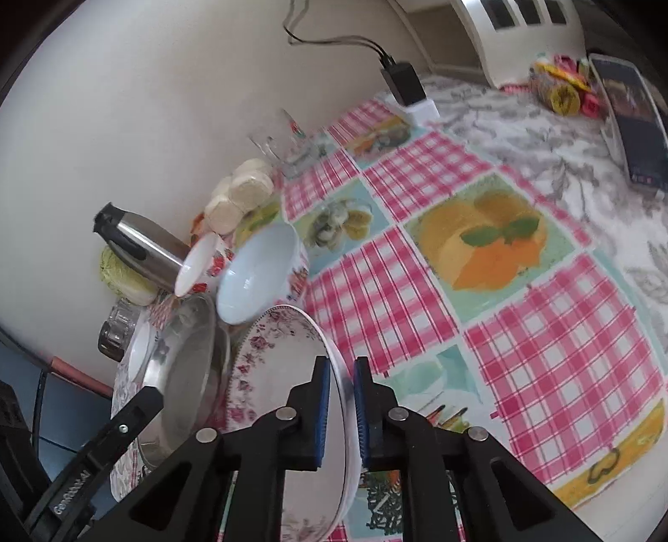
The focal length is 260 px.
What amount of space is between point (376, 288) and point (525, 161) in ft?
0.665

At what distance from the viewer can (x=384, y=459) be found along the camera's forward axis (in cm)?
5.8

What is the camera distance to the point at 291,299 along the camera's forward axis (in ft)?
0.706

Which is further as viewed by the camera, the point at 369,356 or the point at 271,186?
the point at 271,186

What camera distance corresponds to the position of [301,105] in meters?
0.517

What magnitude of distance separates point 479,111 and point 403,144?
12.6 centimetres

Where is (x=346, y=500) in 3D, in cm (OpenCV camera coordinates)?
(0.5, 9.3, 7.5)

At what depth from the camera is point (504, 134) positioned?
22.3 cm

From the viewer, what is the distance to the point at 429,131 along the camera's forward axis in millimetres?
298

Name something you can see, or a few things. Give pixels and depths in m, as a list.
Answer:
- floral plate [275,386]: 0.187 m

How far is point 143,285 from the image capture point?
0.555 m

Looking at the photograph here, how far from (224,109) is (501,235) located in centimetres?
60.3

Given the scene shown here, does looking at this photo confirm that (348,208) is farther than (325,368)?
Yes

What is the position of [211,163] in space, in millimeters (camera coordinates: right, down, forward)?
(-305, -274, 559)

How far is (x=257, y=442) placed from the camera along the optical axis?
5.9cm

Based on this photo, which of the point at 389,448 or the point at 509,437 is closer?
the point at 389,448

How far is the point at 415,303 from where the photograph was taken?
0.188 m

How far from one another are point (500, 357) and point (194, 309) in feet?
1.090
